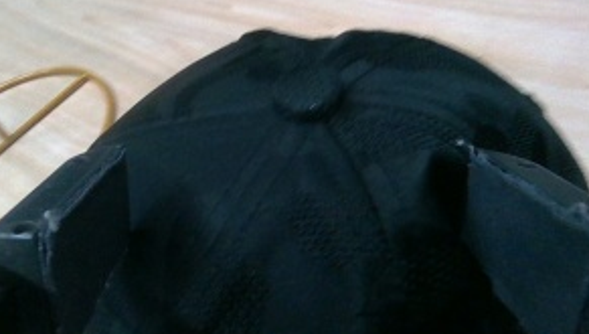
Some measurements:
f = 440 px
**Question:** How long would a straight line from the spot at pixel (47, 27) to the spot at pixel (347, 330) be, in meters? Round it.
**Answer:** About 0.44 m

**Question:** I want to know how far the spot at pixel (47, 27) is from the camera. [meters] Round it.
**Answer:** About 0.40 m

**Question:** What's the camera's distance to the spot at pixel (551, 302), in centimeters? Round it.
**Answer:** About 7 cm

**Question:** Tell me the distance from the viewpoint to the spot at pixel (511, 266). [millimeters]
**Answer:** About 84 mm

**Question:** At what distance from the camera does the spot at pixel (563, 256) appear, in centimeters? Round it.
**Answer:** About 7 cm

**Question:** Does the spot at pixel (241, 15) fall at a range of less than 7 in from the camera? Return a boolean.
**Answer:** False

